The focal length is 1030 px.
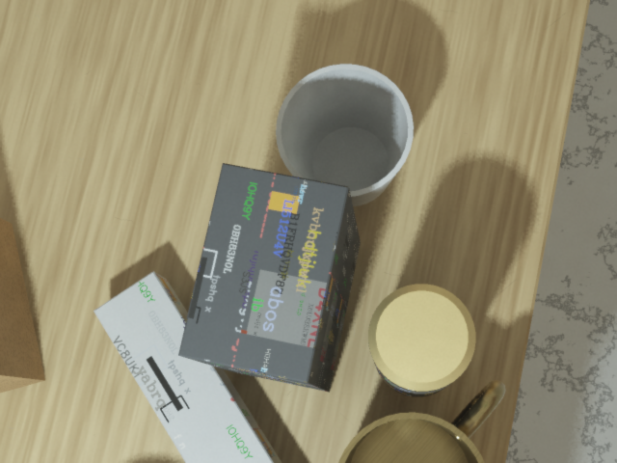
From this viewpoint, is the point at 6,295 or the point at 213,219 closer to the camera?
the point at 213,219

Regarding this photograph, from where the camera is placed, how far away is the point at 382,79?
23.09 inches

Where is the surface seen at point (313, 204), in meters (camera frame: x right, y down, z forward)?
(0.003, -0.013, 0.497)

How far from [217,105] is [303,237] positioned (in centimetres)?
21.1

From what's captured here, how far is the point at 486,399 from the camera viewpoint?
0.545 metres

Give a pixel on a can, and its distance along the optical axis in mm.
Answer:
(421, 340), 507 mm

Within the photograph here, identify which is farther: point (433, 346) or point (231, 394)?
point (231, 394)

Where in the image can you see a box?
(274, 278)

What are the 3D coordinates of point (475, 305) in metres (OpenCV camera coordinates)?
(0.104, 0.046, 0.641)

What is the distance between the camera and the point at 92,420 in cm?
64.8

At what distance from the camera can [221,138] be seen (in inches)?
26.55

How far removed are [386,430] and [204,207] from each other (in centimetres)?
18.2

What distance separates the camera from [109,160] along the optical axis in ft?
2.225

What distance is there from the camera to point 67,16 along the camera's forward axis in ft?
2.293

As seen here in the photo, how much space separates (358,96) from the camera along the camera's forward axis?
0.621 metres

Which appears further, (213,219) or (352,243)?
(352,243)

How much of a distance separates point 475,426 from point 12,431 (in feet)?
0.972

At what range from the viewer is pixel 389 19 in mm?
679

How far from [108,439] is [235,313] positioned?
20.1 centimetres
